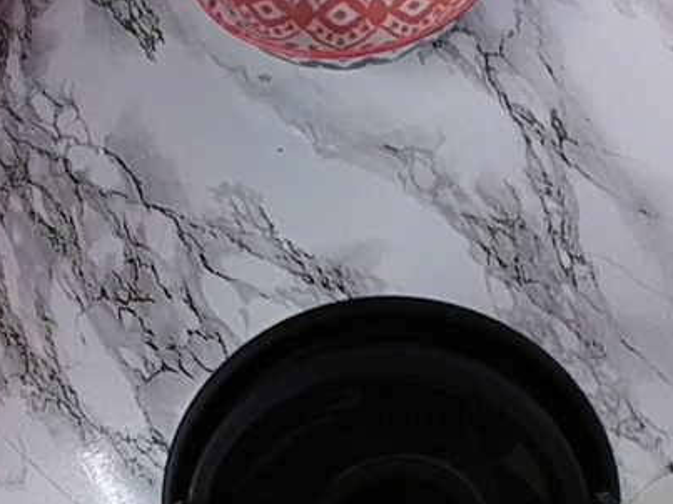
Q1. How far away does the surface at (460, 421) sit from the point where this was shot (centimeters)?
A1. 8.9

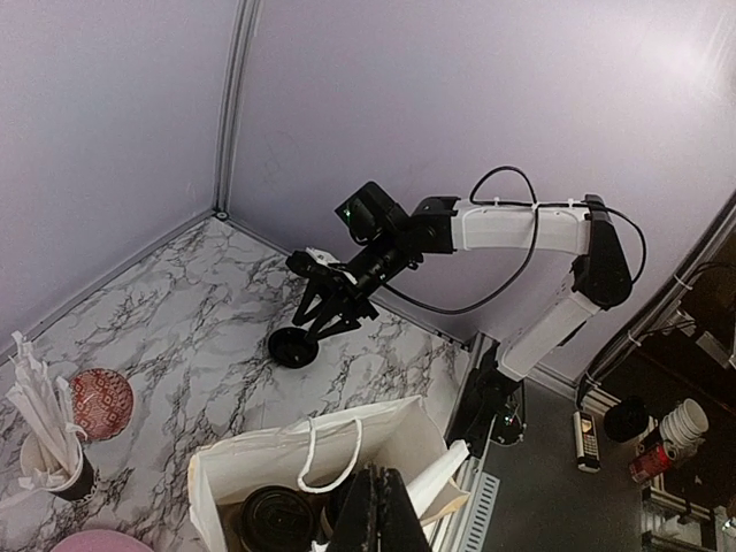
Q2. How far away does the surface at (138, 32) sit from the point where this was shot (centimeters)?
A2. 47.2

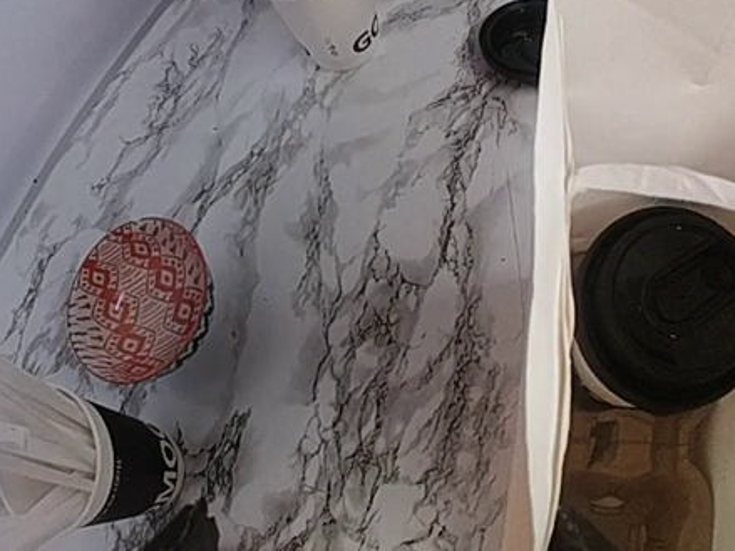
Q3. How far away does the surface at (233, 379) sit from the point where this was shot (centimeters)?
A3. 38.0

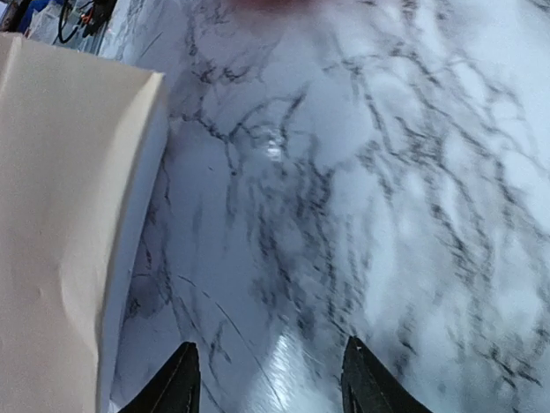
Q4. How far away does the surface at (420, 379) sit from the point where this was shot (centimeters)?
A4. 8.8

